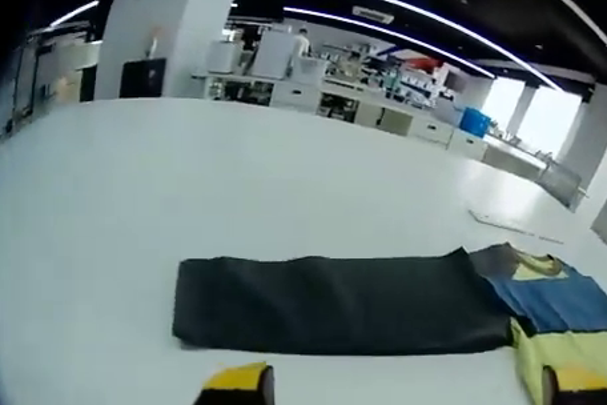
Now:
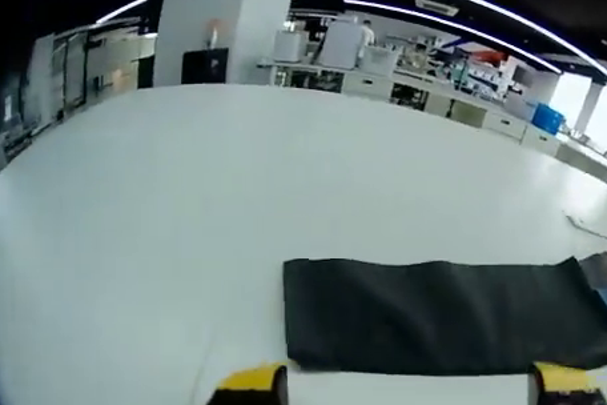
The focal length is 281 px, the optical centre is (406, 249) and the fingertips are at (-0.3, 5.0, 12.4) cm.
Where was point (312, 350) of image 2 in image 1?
[192, 336]
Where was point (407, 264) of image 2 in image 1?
[287, 260]
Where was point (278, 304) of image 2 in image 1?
[171, 299]
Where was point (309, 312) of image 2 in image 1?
[193, 305]
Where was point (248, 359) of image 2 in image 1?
[137, 350]
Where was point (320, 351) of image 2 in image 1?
[198, 337]
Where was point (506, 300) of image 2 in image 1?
[378, 289]
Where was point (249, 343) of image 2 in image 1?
[140, 335]
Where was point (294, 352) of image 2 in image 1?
[178, 338]
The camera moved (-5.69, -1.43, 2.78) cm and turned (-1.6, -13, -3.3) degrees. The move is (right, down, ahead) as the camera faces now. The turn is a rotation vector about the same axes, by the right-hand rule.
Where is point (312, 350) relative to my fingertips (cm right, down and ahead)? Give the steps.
Match in image 1: (192, 336)
Lens distortion: too large to triangulate
Estimated depth: about 15.3 cm
Right of the camera: about -5.6 cm
Down from the camera: about 6.0 cm
Offset = (right, down, depth) - fingertips = (-5.6, 6.0, 15.3) - (-0.3, 5.0, 12.4) = (-5.3, 1.0, 2.9) cm
Between the fingers? no
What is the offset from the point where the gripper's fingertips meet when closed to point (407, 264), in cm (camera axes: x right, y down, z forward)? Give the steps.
Match in image 1: (287, 260)
Lens distortion: too large to triangulate
Estimated depth: about 24.1 cm
Right of the camera = (x - centre x) * depth / focal length = (407 - 406) * 24.1 / 281 = 0.1 cm
Down from the camera = (y - centre y) * depth / focal length = (264 - 249) * 24.1 / 281 = 1.3 cm
Offset = (right, down, depth) - fingertips = (0.1, 1.3, 24.1) - (-0.3, 5.0, 12.4) = (0.4, -3.7, 11.7) cm
Between the fingers? no
